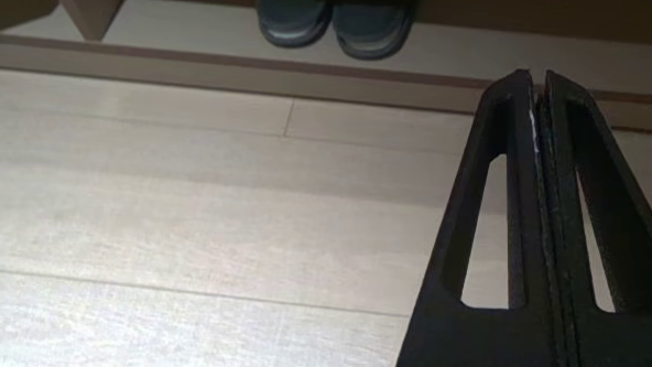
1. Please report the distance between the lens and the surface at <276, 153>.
The camera sees the surface at <276, 153> at a depth of 84.9 cm.
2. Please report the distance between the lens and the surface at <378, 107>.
The camera sees the surface at <378, 107> at a depth of 86.1 cm.
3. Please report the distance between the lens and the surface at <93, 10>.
The camera sees the surface at <93, 10> at a depth of 84.7 cm.
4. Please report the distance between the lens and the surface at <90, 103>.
The camera sees the surface at <90, 103> at a depth of 91.9 cm.
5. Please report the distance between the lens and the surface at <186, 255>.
The camera sees the surface at <186, 255> at a depth of 80.5 cm.
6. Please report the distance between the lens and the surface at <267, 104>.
The camera sees the surface at <267, 104> at a depth of 88.5 cm.
